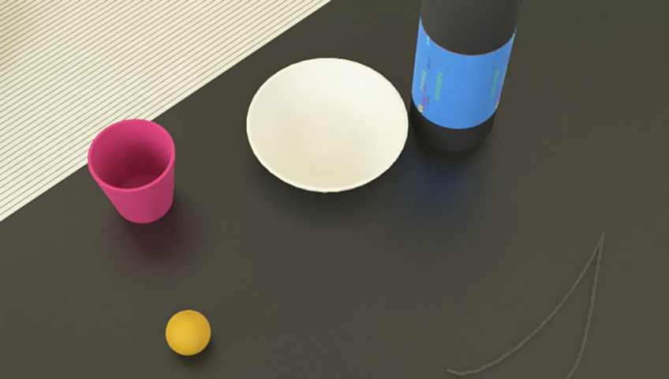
more distant of the ball @ column 188, row 332 / pixel column 256, row 41 - pixel column 256, row 41
line length the cup @ column 135, row 166 to the ball @ column 188, row 332 - 199 mm
the cup @ column 135, row 166 camera range - 1018 mm
nearer the camera, the bowl @ column 327, row 125 or pixel column 99, row 71 - the bowl @ column 327, row 125
pixel column 168, row 264 z distance from camera - 982 mm
point-to-point distance pixel column 64, row 374–the bowl @ column 327, row 125 - 357 mm
direct distance pixel column 514, row 66–pixel column 168, row 264 - 425 mm
lens-to-pixel column 142, row 133 distance - 983 mm
